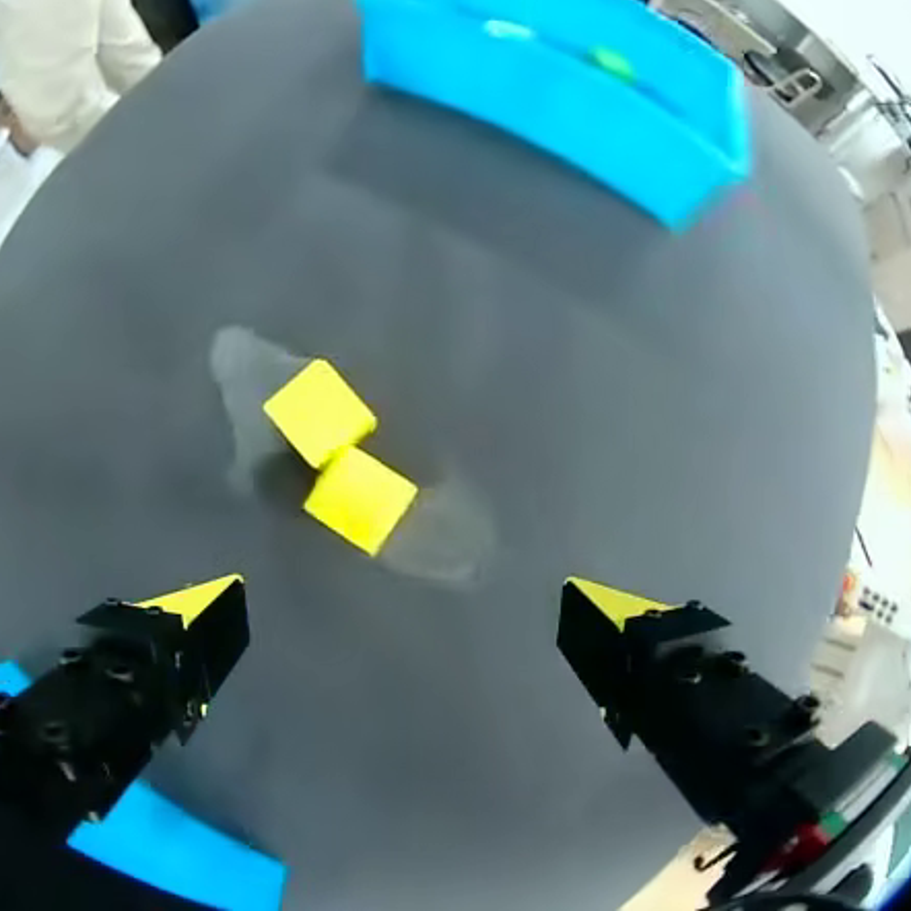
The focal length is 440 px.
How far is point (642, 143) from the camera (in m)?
0.166
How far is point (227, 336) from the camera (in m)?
0.194
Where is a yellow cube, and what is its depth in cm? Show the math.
Location: (320, 415)
Edges: (291, 382), (346, 445)
Size in the image = √((346 - 291)² + (445 - 382)²) = 84 px
True size ≈ 3.3 cm
Depth = focal length × true size / size in the image = 440 × 3.3 / 84 = 17.3 cm
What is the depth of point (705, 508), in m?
0.195
